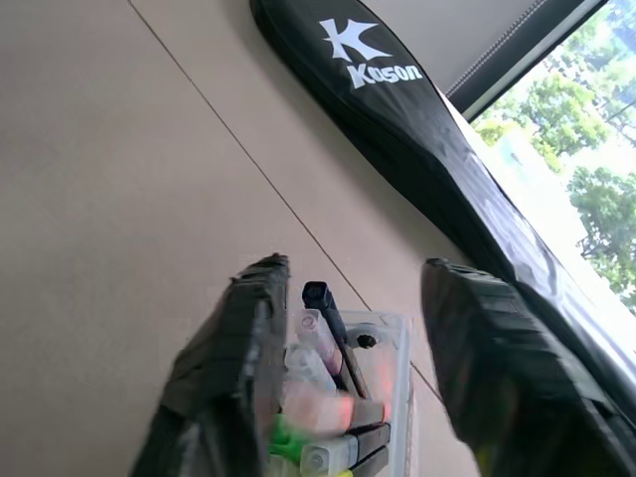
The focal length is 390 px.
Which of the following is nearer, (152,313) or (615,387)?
(152,313)

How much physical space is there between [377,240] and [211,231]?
13.8 cm

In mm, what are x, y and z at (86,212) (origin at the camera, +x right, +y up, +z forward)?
(-119, 15, 203)

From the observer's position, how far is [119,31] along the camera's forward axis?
280 millimetres

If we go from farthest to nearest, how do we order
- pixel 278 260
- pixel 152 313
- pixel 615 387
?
pixel 615 387 → pixel 152 313 → pixel 278 260

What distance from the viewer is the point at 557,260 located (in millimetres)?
386

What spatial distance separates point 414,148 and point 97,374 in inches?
10.84

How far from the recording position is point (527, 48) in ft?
2.419

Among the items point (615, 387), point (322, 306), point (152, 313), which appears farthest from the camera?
point (615, 387)

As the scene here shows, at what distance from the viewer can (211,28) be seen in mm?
343

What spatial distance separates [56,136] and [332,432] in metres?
0.214

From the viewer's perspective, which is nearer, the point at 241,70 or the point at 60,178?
the point at 60,178

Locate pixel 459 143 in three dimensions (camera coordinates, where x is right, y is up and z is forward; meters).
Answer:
(0.151, 0.099, 0.400)

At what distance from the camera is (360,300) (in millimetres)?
271

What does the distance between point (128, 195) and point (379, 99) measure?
236mm

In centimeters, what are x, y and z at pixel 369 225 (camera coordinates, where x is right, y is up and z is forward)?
(4.6, 1.2, 32.1)

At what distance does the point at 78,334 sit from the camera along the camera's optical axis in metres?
0.174

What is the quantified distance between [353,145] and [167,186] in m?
0.190

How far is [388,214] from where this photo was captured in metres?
0.341

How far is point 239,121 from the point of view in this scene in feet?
0.988

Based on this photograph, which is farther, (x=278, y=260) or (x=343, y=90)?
(x=343, y=90)

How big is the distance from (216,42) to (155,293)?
9.59 inches

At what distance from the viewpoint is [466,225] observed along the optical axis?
1.074 ft
